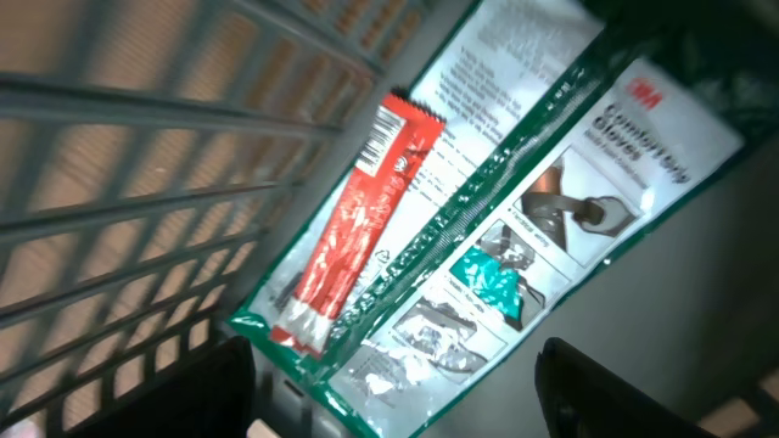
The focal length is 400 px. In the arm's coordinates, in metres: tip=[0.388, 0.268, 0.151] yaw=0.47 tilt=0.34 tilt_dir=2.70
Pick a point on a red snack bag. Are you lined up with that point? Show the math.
Red snack bag: pixel (407, 129)
Spot straight below the gripper: (437, 242)
Gap right in the image ≈ -0.017 m
Gap up in the image ≈ 0.058 m
Image right, in the arm's axes = (cos(yaw), sin(yaw)) = (cos(0.47), sin(0.47)) = (0.892, 0.453)
Image up, in the arm's axes = (-sin(yaw), cos(yaw)) = (-0.453, 0.892)
Move = gap right · image right + gap up · image up = -0.017 · (0.892, 0.453) + 0.058 · (-0.453, 0.892) = (-0.041, 0.044) m
Goal = tip + move = (0.388, 0.268) + (-0.041, 0.044) = (0.347, 0.312) m
Distance to move = √((-0.041)² + 0.044²) = 0.060 m
Lined up (within 0.02 m)? 0.060 ≥ 0.02, so no
